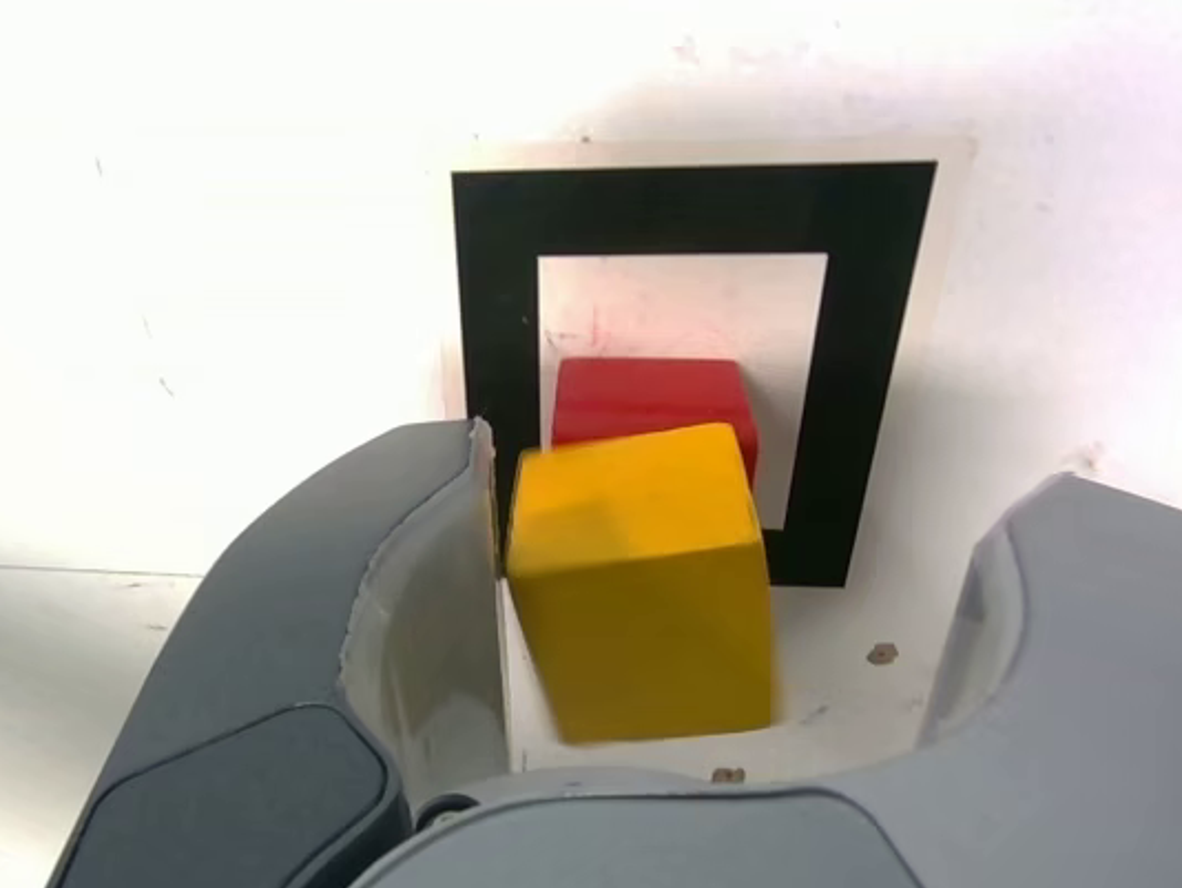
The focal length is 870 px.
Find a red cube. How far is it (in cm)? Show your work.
Location: (607, 397)
Edge pixels: (556, 388), (754, 424)
Size in pixels = √((754 − 556)² + (424 − 388)²) = 201 px
Physical size ≈ 4.3 cm
Depth = focal length × physical size ÷ size in pixels = 870 × 4.3 ÷ 201 = 18.6 cm
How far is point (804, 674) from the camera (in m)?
0.243
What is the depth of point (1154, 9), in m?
0.152
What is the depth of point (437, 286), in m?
0.196
